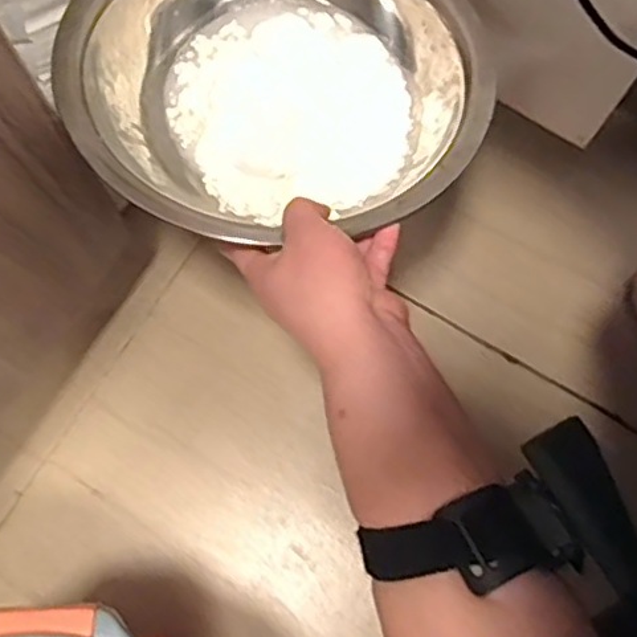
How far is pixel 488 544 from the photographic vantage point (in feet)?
1.004

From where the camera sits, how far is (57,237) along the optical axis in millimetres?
510

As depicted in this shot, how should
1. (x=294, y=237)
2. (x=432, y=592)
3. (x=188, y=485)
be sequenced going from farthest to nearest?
(x=188, y=485)
(x=294, y=237)
(x=432, y=592)

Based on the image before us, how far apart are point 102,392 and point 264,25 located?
0.356m

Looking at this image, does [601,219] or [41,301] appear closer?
[41,301]

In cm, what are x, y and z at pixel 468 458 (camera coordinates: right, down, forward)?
(6.5, 6.0, 33.5)

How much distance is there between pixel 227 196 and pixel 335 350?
0.219m

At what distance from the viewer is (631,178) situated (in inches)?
29.28

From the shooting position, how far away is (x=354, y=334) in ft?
1.142

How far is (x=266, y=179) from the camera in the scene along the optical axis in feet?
1.721

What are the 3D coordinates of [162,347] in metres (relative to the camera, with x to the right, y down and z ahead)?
(-0.146, 0.027, 0.710)

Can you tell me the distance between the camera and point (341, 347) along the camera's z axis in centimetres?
34.8

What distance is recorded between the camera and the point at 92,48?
494 millimetres

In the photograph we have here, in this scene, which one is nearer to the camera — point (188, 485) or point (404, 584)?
point (404, 584)

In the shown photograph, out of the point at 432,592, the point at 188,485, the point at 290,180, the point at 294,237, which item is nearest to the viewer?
the point at 432,592

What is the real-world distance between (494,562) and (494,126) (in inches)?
21.95

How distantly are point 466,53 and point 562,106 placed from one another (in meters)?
0.151

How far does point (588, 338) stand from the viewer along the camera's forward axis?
709 mm

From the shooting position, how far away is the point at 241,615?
651 millimetres

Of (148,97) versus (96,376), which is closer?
(148,97)

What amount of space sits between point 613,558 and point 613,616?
0.022m

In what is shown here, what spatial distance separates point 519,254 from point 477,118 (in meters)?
0.293

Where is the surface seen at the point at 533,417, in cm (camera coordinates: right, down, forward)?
(19.1, 8.8, 68.9)
